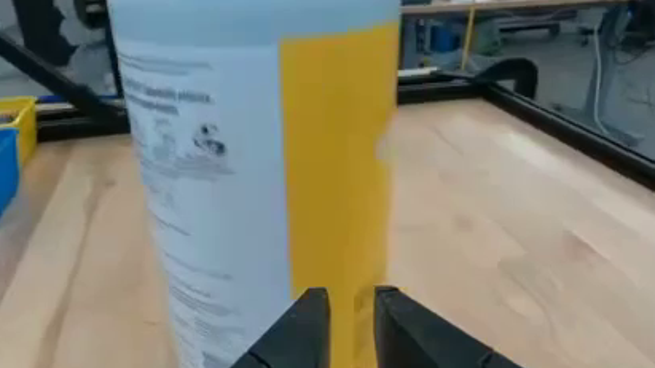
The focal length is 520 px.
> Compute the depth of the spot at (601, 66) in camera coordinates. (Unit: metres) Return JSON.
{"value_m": 2.972}
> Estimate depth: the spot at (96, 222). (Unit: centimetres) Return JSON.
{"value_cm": 43.9}
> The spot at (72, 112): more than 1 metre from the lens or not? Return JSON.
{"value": false}
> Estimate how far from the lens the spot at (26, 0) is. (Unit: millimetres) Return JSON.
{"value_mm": 3812}
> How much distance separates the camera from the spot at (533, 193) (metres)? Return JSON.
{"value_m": 0.478}
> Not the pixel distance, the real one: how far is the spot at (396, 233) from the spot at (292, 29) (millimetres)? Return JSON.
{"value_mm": 284}
